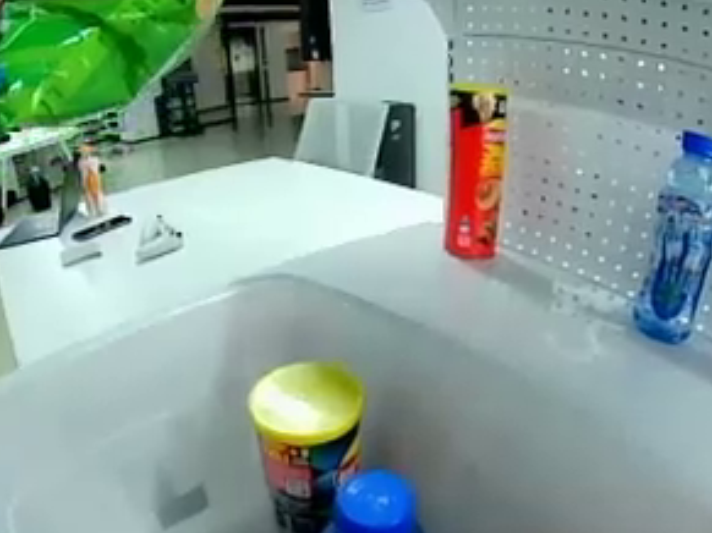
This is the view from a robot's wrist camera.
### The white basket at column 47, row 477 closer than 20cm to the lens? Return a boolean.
false

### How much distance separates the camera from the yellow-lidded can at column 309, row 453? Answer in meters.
The camera is 0.281m from the yellow-lidded can at column 309, row 453.

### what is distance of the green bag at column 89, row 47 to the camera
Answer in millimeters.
184mm, roughly.

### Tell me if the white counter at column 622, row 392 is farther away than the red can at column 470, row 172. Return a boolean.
false

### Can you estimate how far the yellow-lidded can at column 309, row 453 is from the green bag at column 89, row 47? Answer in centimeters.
24.1cm or so.

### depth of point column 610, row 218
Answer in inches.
Maybe 22.3in.

